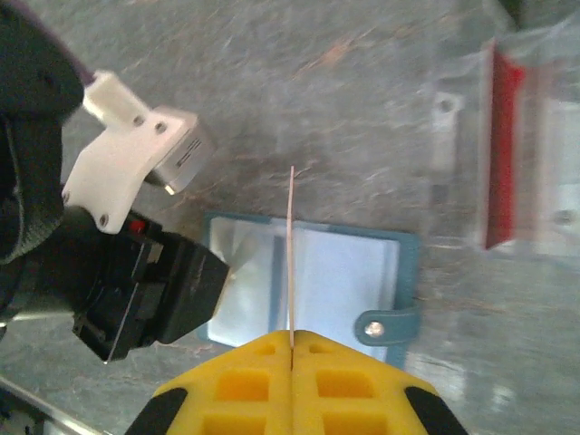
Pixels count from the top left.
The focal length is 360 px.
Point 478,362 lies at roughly 21.5 centimeters from the camera.
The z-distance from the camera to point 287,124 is 24.8 centimeters.
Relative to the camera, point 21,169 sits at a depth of 9.8 centimeters.
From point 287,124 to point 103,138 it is 11.6 centimeters.
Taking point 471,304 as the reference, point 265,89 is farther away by 3.7 centimeters.
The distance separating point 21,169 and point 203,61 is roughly 19.9 centimeters.
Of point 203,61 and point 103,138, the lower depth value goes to point 103,138.
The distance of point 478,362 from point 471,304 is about 3.6 centimeters.
